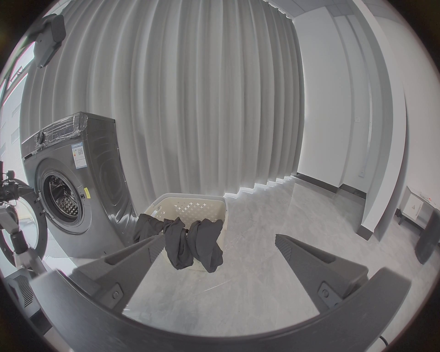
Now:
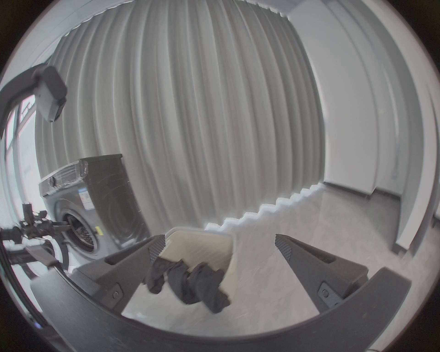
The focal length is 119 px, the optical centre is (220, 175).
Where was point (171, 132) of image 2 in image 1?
[167, 105]
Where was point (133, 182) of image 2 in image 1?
[122, 150]
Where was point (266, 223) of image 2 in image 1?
[245, 202]
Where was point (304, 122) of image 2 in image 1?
[286, 118]
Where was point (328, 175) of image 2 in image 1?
[300, 168]
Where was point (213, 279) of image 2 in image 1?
[213, 229]
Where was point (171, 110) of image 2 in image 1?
[172, 84]
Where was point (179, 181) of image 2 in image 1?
[168, 154]
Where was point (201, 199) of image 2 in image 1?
[187, 174]
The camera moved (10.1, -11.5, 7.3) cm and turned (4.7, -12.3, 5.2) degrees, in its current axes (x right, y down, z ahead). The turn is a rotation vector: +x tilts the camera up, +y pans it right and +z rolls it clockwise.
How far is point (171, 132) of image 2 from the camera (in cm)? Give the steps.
In image 1: (167, 105)
Lens distortion: too large to triangulate
Depth by eye ≈ 81.3 cm
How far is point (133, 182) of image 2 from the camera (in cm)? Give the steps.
In image 1: (122, 150)
Lens distortion: too large to triangulate
Depth by eye ≈ 78.0 cm
